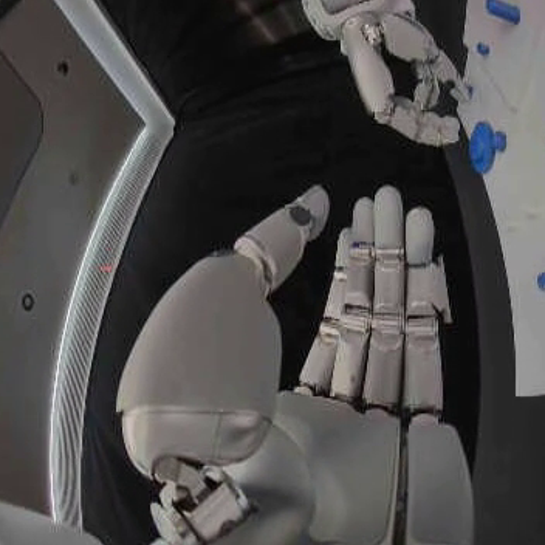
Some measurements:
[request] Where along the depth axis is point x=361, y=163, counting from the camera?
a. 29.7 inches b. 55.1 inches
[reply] a
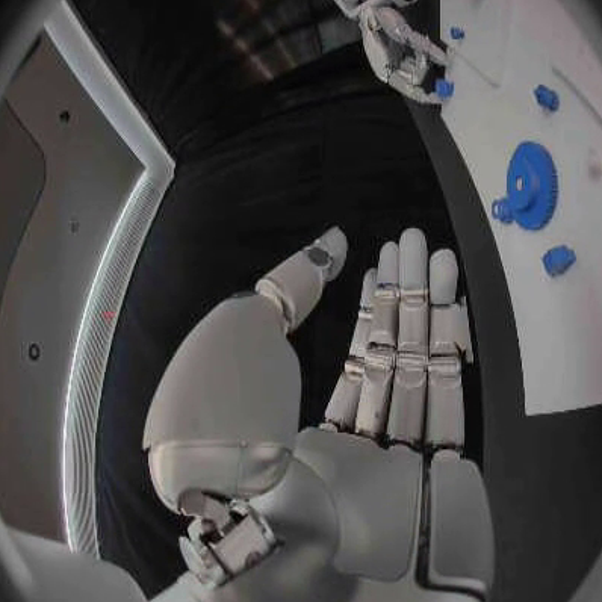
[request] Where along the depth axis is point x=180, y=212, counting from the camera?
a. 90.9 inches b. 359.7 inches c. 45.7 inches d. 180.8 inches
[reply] c
